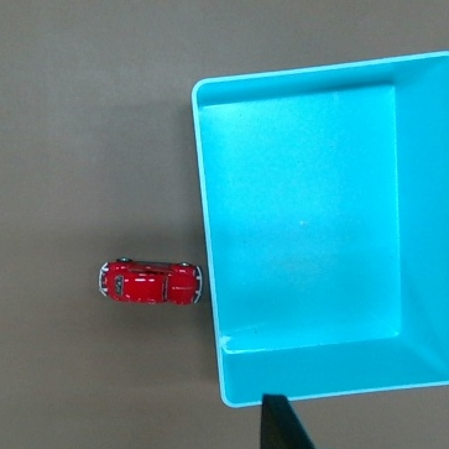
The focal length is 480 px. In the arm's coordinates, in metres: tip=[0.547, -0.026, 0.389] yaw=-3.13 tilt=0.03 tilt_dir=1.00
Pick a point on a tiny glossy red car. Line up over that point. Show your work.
Tiny glossy red car: pixel (146, 282)
Spot straight below the gripper: (149, 236)
Error right in the image: about -0.003 m
Error up in the image: about -0.045 m
Image right, in the arm's axes = (cos(yaw), sin(yaw)) = (cos(-3.13), sin(-3.13)) = (-1.000, -0.012)
Image up, in the arm's axes = (-sin(yaw), cos(yaw)) = (0.012, -1.000)
Move = error right * image right + error up * image up = -0.003 * (-1.000, -0.012) + (-0.045) * (0.012, -1.000) = (0.002, 0.045) m
New position = tip + move = (0.547, -0.026) + (0.002, 0.045) = (0.549, 0.019) m
Length of the move = sqrt(0.002^2 + 0.045^2) = 0.045 m
Lined up to begin with (within 0.02 m)? 0.045 >= 0.02, so no
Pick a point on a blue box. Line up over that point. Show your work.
Blue box: pixel (330, 165)
Spot straight below the gripper: (149, 236)
Error right in the image: about 0.205 m
Error up in the image: about 0.079 m
Image right, in the arm's axes = (cos(yaw), sin(yaw)) = (cos(-3.13), sin(-3.13)) = (-1.000, -0.012)
Image up, in the arm's axes = (-sin(yaw), cos(yaw)) = (0.012, -1.000)
Move = error right * image right + error up * image up = 0.205 * (-1.000, -0.012) + 0.079 * (0.012, -1.000) = (-0.204, -0.081) m
New position = tip + move = (0.547, -0.026) + (-0.204, -0.081) = (0.343, -0.107) m
Length of the move = sqrt((-0.204)^2 + (-0.081)^2) = 0.219 m
Lined up to begin with (within 0.02 m)? 0.219 >= 0.02, so no
